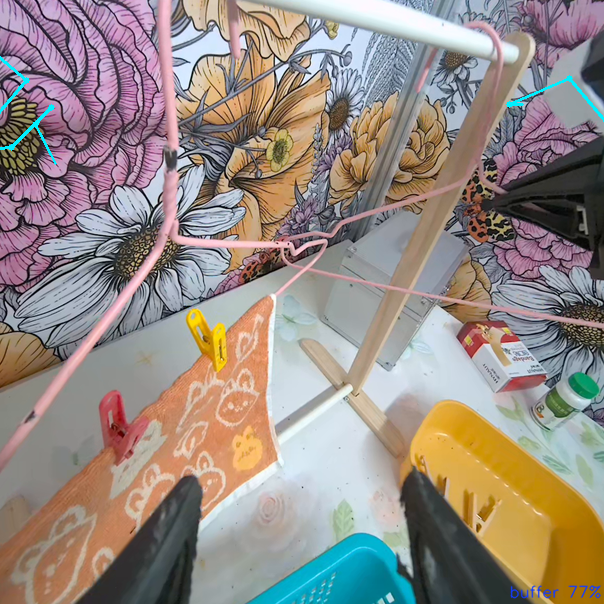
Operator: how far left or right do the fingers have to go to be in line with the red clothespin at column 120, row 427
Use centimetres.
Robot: 10.8 cm left.
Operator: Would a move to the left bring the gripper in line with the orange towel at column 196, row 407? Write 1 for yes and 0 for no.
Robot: 1
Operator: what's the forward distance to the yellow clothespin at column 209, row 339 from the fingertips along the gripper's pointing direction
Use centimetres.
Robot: 14.8 cm.
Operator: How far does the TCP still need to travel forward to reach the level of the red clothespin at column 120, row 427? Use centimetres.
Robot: 8.7 cm.
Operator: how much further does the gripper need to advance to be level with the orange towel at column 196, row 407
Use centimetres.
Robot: 14.5 cm.
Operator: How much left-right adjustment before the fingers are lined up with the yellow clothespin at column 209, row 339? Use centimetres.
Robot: 7.0 cm left.
